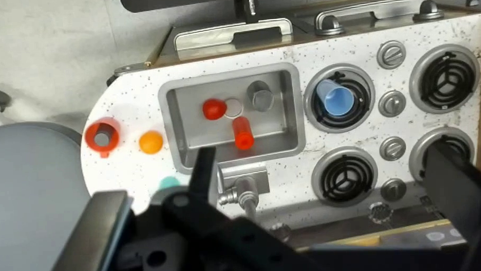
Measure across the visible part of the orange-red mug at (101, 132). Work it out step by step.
True size ≈ 5.4 cm
Edge pixels: (92, 124), (116, 146)
Size in pixels = sqrt((116 - 92)^2 + (146 - 124)^2) = 33 px
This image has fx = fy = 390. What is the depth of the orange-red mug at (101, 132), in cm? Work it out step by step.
Depth = focal length * true size / size in pixels = 390 * 5.4 / 33 = 63.8 cm
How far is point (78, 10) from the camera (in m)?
1.143
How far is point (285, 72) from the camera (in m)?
0.697
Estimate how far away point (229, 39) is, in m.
0.782
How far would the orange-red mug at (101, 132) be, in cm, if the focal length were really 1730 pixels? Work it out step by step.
Depth = focal length * true size / size in pixels = 1730 * 5.4 / 33 = 283.1 cm
